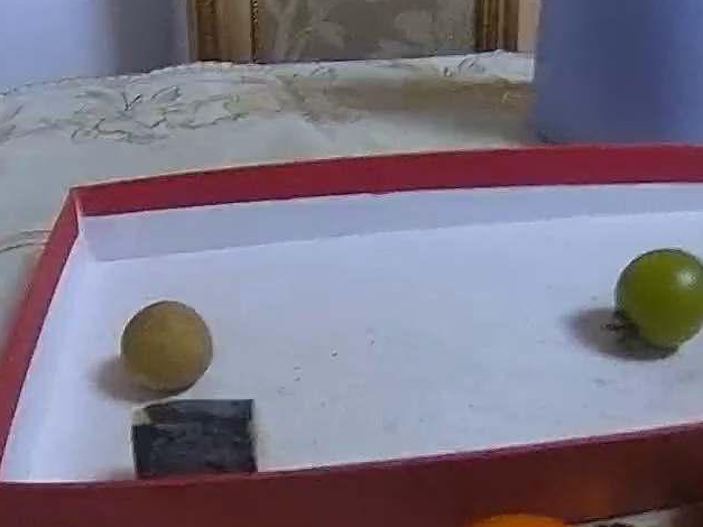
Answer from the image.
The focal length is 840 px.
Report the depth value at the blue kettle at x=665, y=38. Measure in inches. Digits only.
15.9
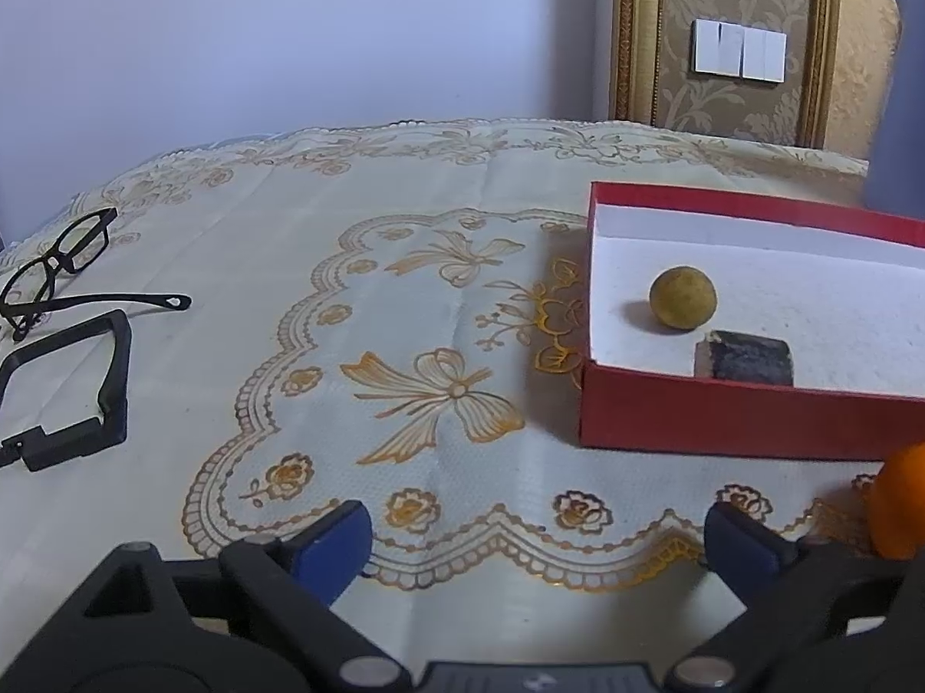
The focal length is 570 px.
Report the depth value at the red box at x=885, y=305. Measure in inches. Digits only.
10.8
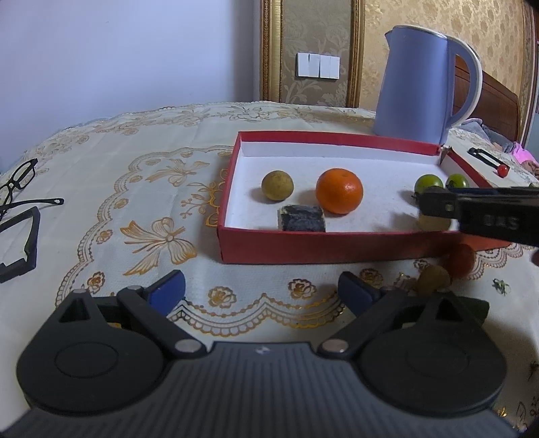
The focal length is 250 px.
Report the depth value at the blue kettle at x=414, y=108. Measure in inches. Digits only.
13.3
